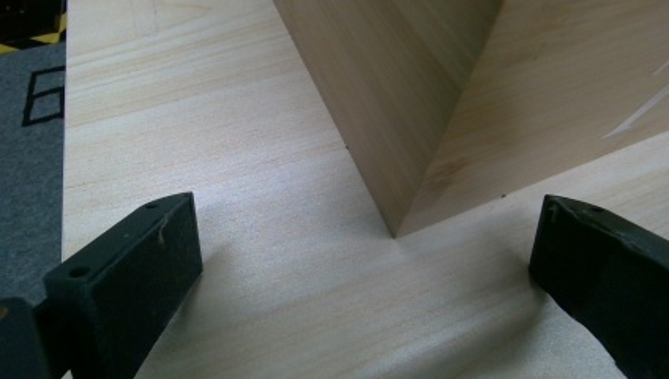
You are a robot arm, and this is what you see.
**Say the depth of the spot at (385, 345).**
~8.6 centimeters.

**the spot at (409, 98) further than 5 centimeters from cam**
Yes.

**What depth would a depth sensor at the camera report for the spot at (510, 302)?**
~9.1 centimeters.

**I'd like the distance from the camera to the spot at (595, 255).**
~6.6 centimeters.

**Could you tell me how far apart the spot at (335, 93) and the spot at (422, 223) really are?**
~4.7 centimeters.

**Work out which of the spot at (109, 60) and the spot at (335, 93) is closer to the camera.**
The spot at (335, 93).

**Estimate the camera's range to the spot at (422, 223).**
~9.5 centimeters.

